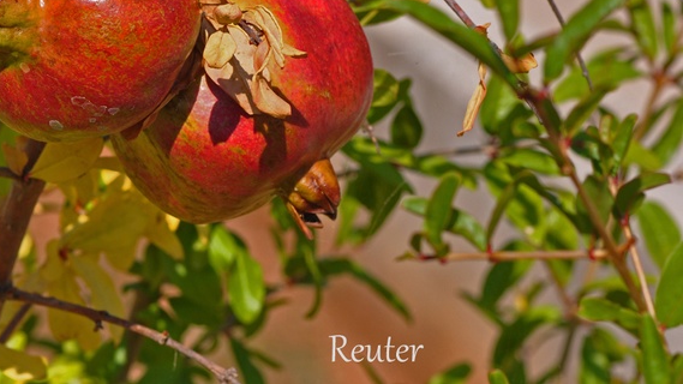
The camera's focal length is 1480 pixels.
Looking through the camera, the dried leaf at (x=474, y=102) is about 48 centimetres away.
In this image, the depth of the green leaf at (x=451, y=33) is roughly 41 centimetres.
From the lens, the ripe pomegranate at (x=262, y=147) is about 47 centimetres away.
